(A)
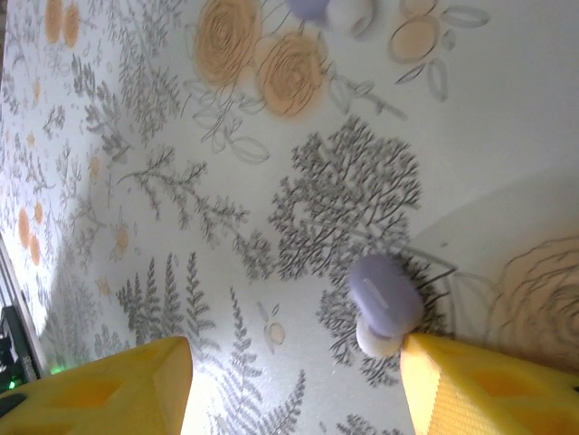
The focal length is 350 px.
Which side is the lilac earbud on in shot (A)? Right.
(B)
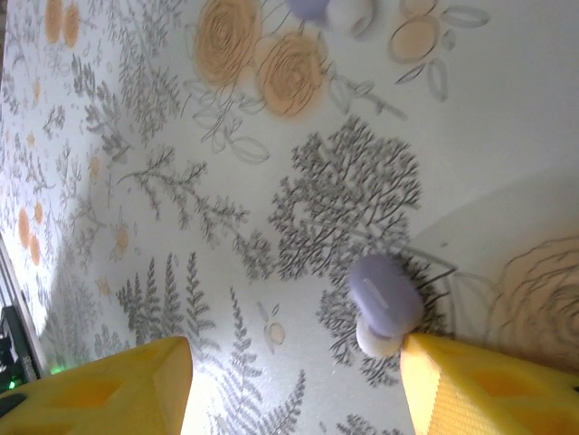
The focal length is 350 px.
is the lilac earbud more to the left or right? Right.
